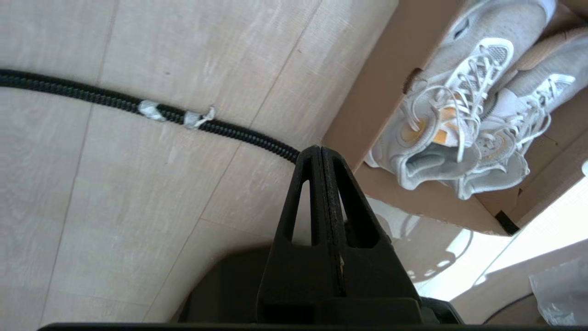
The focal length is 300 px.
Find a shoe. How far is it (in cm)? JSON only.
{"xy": [548, 74], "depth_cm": 38.9}
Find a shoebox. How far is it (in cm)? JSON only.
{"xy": [497, 212], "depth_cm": 51.2}
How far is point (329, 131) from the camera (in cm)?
46.7
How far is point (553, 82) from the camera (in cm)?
39.1
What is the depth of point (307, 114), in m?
0.453
